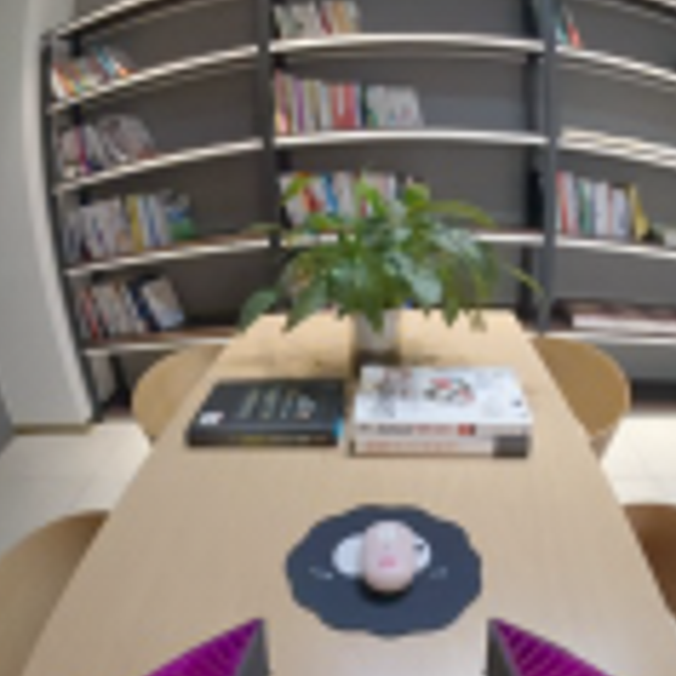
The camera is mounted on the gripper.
Prompt: What distance separates the point at (317, 633) from the camera?
Response: approx. 43.4 cm

Prompt: Which lies at a shorter distance from the camera: the point at (134, 60) or the point at (518, 363)?
Response: the point at (518, 363)

Prompt: How far does the camera sit from the point at (214, 329)?
Response: approx. 235.0 cm

Prompt: Could you estimate how far the point at (564, 283) is from the camera?
Response: approx. 231.4 cm

Prompt: depth of the point at (249, 604)
Response: approx. 47.3 cm

Prompt: For this image, determine the depth of the point at (283, 421).
Response: approx. 77.7 cm

